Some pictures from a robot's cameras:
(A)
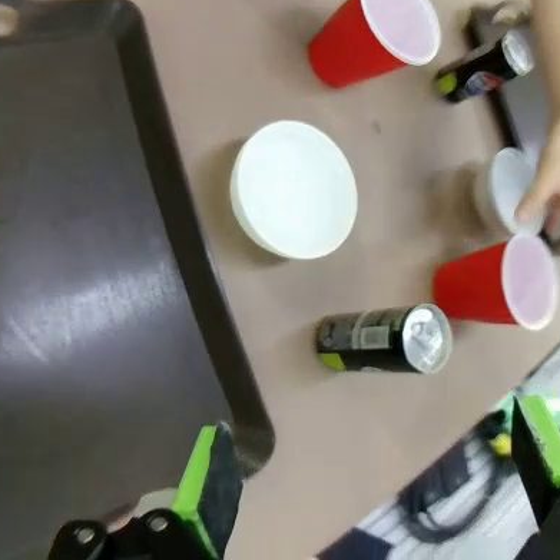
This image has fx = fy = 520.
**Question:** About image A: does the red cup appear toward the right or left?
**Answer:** right

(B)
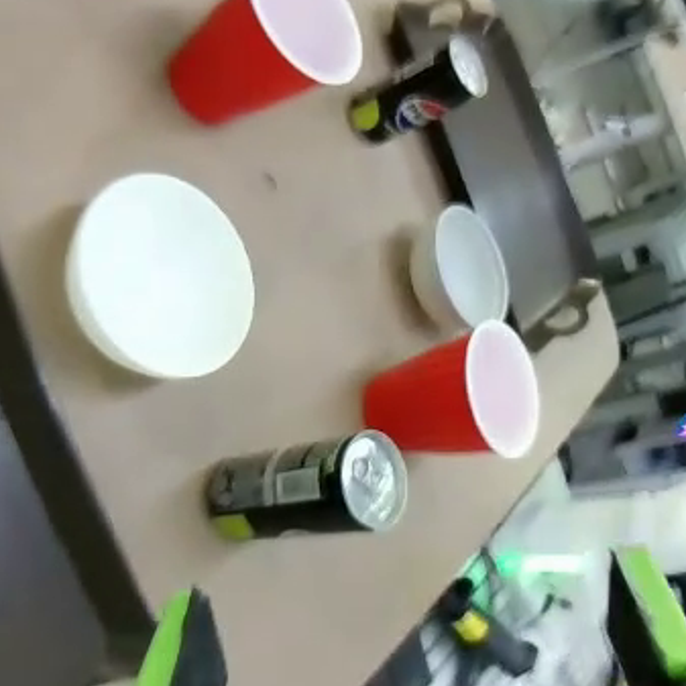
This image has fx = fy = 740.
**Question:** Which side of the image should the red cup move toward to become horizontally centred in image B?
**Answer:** right

